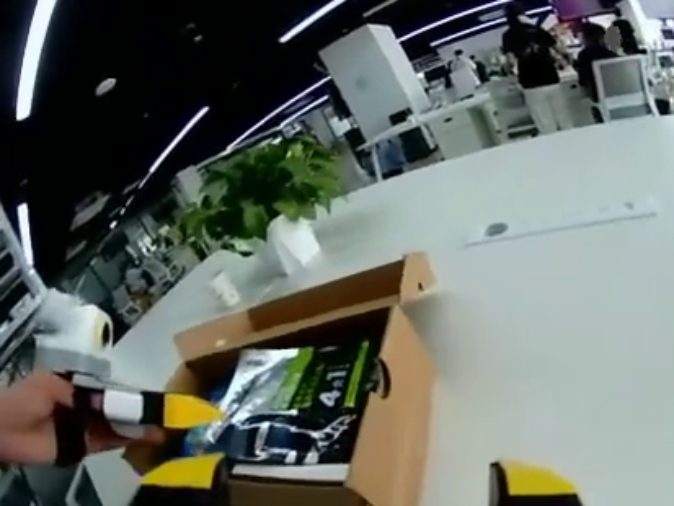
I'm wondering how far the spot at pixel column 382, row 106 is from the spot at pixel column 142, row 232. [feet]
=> 15.2
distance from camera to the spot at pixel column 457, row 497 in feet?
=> 0.6
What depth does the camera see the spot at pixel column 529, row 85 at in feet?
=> 7.1
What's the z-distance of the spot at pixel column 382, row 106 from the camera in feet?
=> 16.5
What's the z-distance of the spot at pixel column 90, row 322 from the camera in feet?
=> 0.8
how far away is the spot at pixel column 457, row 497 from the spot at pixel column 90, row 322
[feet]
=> 1.1
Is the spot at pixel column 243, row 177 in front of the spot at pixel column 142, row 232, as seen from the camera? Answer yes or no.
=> Yes
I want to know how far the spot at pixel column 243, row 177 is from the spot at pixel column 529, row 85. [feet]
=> 8.4
